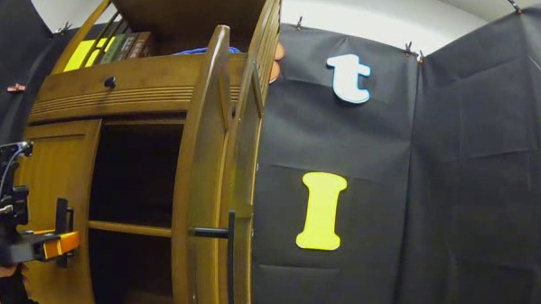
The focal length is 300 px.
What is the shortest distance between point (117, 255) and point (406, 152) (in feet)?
3.861

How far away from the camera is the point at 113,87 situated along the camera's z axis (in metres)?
0.546

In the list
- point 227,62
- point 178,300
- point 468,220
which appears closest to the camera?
point 178,300

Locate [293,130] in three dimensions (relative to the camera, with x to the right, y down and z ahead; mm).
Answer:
(85, -95, 1121)

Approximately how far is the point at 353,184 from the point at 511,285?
703 mm

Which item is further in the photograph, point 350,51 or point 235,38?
point 350,51

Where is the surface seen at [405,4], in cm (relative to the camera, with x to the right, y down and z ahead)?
(76.0, -114.1, 151.2)

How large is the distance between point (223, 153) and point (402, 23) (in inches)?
58.57

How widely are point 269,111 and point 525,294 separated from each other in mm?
1099

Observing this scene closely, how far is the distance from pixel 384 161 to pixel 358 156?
112 millimetres

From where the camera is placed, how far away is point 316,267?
3.290 feet

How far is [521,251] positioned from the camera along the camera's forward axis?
18.69 inches

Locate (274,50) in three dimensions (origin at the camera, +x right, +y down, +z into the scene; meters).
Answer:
(-0.007, -0.444, 1.068)

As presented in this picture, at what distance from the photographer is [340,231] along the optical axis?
1.030 meters

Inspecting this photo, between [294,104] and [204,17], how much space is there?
53.0 centimetres

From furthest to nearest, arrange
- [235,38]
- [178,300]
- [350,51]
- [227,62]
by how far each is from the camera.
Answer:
[350,51] → [235,38] → [227,62] → [178,300]

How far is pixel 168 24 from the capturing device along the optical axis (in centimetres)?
94.3

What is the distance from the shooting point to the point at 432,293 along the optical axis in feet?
2.460

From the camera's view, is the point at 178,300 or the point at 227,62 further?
the point at 227,62

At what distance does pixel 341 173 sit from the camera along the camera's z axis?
1081mm

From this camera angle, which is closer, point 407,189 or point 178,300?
point 178,300

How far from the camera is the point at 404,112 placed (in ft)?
3.761

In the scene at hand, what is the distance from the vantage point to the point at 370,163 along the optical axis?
1087 millimetres
